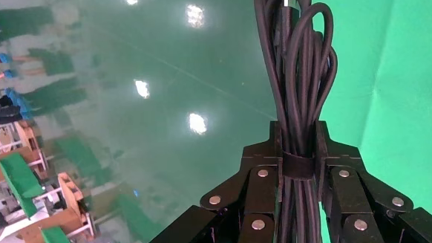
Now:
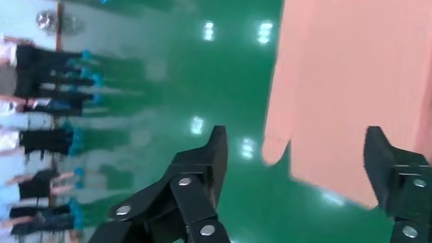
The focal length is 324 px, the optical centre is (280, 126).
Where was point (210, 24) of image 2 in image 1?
out of view
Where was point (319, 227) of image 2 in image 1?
out of view
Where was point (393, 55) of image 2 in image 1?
out of view
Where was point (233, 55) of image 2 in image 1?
out of view
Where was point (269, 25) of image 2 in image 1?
out of view
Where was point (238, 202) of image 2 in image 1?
out of view
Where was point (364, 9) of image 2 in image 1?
out of view
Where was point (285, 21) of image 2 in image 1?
out of view
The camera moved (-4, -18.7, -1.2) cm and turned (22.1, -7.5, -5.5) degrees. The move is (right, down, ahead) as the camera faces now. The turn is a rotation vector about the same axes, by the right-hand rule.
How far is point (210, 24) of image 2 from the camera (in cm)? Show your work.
Same point in image 1: out of view, so can't triangulate
Depth ≈ 69.5 cm
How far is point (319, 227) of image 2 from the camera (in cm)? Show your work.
Same point in image 1: out of view, so can't triangulate
Depth ≈ 47.4 cm
